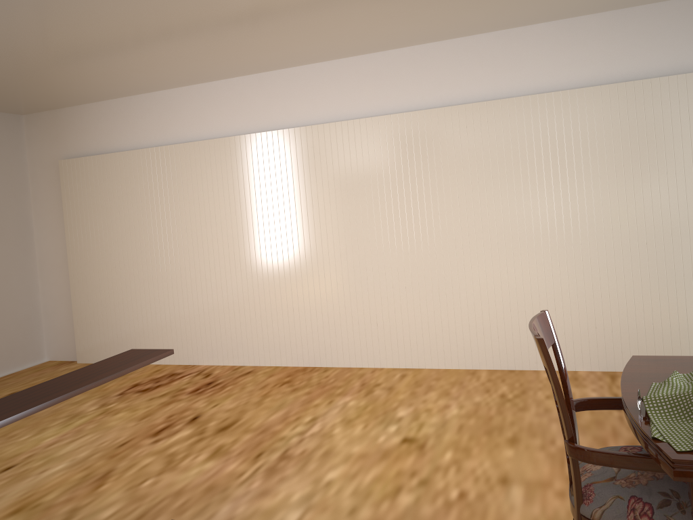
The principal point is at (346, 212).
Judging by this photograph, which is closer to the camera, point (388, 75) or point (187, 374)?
point (388, 75)

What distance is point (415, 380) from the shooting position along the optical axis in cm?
428

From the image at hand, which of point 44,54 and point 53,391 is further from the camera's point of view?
point 44,54

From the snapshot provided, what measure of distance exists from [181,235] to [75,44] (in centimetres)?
196

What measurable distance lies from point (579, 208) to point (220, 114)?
9.82 ft

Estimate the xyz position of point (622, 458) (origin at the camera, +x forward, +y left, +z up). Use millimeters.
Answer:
(1325, -611, -544)

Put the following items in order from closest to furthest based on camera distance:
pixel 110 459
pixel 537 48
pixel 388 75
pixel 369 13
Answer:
pixel 110 459 < pixel 369 13 < pixel 537 48 < pixel 388 75

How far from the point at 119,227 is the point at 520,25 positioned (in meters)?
3.84

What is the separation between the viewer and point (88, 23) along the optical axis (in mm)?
3415

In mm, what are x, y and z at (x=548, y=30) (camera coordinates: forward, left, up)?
(4208, -1421, 1275)

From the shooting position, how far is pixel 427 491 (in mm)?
2645

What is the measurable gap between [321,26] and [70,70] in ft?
6.39

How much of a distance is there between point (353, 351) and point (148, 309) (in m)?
1.98

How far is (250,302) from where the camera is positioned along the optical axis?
16.6ft

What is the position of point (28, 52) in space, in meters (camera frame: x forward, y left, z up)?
(3.87, 2.06, 1.03)

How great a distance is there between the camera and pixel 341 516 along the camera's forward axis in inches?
98.4

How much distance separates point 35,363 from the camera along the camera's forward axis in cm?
585

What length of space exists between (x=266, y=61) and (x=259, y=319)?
211cm

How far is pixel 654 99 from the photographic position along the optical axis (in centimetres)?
394

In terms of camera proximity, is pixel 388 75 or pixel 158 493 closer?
pixel 158 493

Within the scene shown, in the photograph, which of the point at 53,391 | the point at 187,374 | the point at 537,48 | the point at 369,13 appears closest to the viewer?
the point at 53,391

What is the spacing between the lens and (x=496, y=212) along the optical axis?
14.2 feet

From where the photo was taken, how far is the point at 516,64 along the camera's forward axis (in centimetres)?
430
